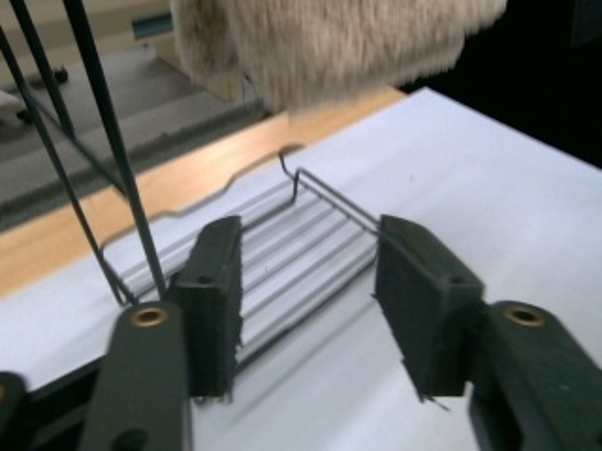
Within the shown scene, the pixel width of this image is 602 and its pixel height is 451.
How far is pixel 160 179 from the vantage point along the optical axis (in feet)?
1.503

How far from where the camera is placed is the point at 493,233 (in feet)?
1.396

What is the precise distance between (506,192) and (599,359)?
0.654 ft

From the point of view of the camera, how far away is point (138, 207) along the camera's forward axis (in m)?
0.138

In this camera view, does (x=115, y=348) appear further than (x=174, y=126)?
No

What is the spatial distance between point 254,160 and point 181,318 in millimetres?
443

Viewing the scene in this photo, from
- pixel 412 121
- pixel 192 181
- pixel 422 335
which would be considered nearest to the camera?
pixel 422 335

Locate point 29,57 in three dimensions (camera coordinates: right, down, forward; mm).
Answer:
(-776, -482, 1097)

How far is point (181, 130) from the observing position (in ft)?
5.023

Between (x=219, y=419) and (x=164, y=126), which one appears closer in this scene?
(x=219, y=419)

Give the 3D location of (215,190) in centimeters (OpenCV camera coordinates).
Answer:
(-9.7, -3.9, 45.1)

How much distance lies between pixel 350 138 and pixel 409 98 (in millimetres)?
151

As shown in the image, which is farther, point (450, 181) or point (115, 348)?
point (450, 181)

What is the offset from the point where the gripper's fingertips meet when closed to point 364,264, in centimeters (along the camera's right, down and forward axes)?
(5.6, 2.8, 26.5)

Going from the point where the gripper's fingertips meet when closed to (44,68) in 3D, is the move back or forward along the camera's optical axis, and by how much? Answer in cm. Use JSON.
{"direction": "forward", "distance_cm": 2.8}

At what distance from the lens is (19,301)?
30.9cm

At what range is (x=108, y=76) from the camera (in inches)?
69.60

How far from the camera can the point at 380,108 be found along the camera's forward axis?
615mm

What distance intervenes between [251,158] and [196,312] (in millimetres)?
441

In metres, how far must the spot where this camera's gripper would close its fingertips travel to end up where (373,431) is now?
0.213

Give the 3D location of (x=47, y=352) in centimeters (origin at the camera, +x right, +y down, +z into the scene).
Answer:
(-18.6, 9.3, 28.4)

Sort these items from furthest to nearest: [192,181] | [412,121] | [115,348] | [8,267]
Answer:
1. [412,121]
2. [192,181]
3. [8,267]
4. [115,348]

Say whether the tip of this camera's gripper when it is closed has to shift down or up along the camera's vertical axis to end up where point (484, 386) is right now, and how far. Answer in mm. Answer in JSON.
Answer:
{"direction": "down", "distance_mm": 20}

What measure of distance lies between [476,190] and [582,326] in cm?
17.3

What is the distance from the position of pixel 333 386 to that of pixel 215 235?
0.234 meters

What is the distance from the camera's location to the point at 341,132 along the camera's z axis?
532 millimetres

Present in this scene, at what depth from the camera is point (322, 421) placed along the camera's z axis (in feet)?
0.904
